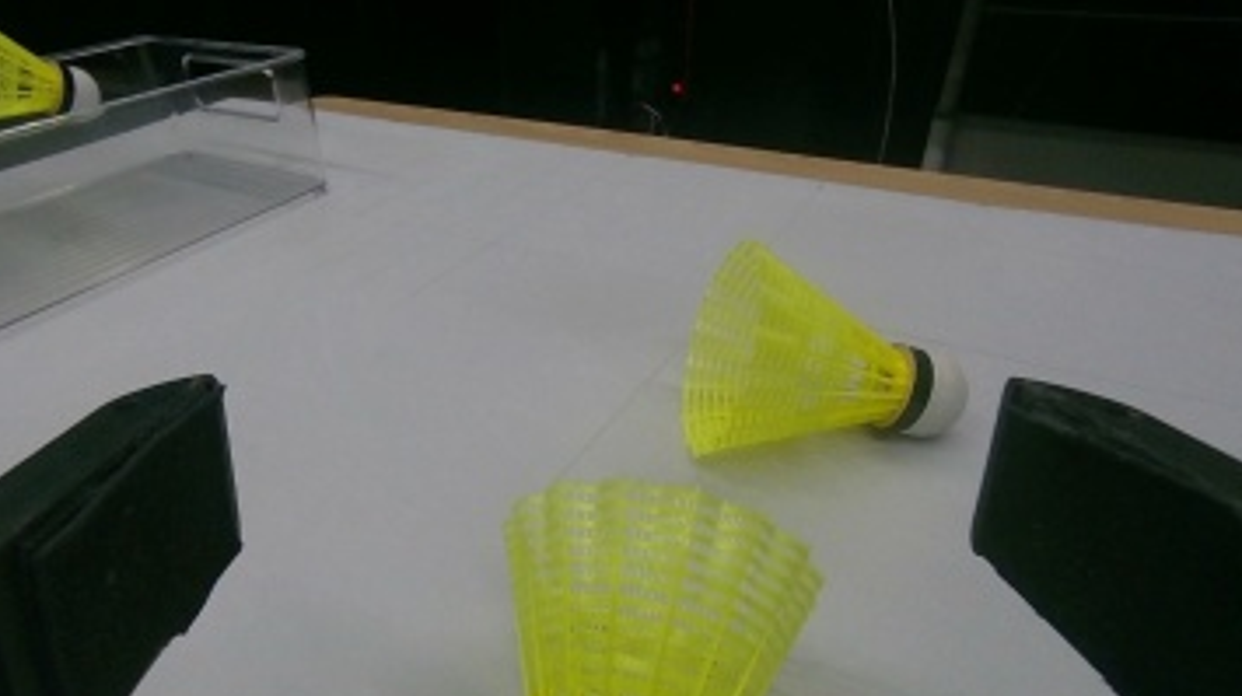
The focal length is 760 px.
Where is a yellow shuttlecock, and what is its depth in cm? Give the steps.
Pixel: (662, 582)
Edge pixels: (519, 640), (792, 640)
Span in pixels = 792 - 519 = 273 px
Actual span ~ 4.9 cm
Distance from the camera = focal length * actual span / span in pixels = 760 * 4.9 / 273 = 13.6 cm
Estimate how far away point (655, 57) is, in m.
1.898
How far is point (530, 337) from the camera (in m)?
0.296
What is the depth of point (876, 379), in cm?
21.9
